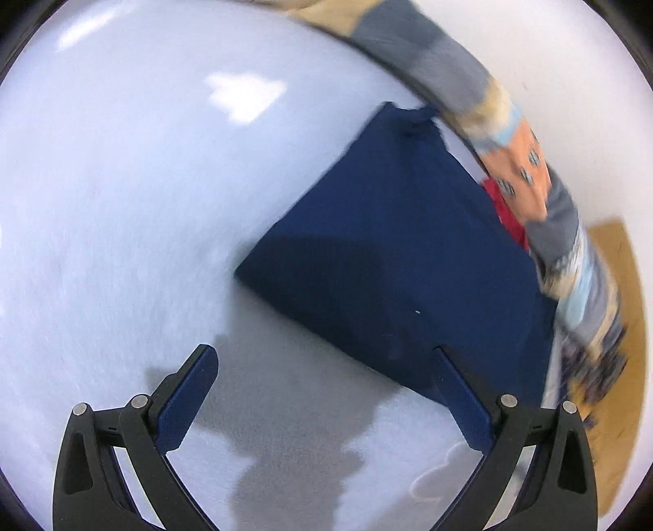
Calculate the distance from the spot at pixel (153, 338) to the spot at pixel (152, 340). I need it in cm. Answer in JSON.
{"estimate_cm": 0.2}
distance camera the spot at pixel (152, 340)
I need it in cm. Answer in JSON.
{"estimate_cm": 11.7}
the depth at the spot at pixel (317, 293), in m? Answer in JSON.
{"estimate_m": 0.158}
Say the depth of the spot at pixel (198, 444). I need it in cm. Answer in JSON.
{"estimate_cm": 11.3}
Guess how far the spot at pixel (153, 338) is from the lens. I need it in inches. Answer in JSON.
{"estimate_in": 4.6}
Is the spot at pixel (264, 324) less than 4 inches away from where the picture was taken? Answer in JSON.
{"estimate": false}
